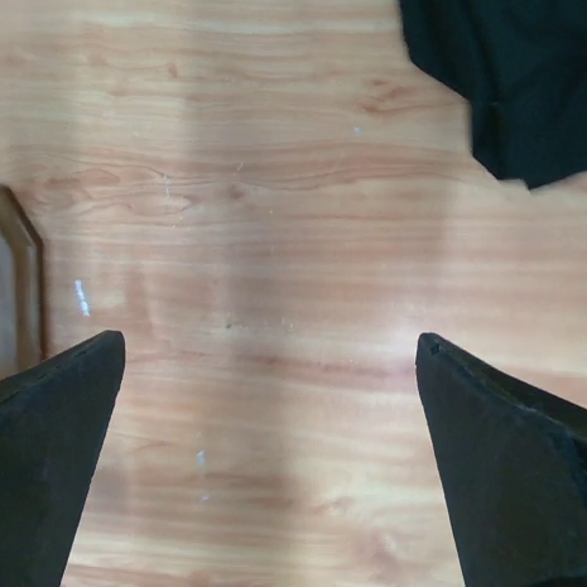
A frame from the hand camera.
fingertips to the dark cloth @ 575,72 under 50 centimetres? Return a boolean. True
